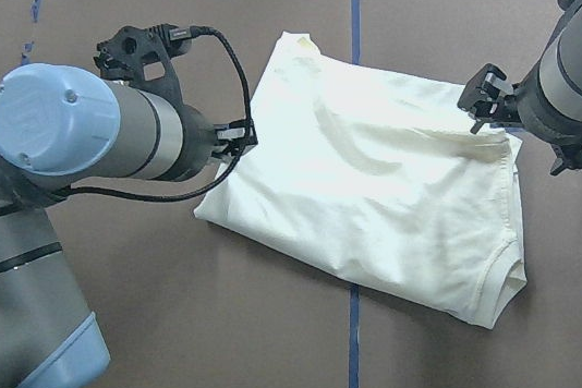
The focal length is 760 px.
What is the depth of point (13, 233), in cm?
56.4
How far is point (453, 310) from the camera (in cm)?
80.6
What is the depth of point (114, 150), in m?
0.56
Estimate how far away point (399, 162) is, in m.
0.86
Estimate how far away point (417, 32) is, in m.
0.94
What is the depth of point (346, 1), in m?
0.97
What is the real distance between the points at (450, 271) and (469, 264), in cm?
2.3
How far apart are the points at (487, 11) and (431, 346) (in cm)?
43.3
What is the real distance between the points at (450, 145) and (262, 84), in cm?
23.6
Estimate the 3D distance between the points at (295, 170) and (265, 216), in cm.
6.6
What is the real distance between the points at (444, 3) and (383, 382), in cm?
48.3
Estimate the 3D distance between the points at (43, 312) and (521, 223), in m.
0.51
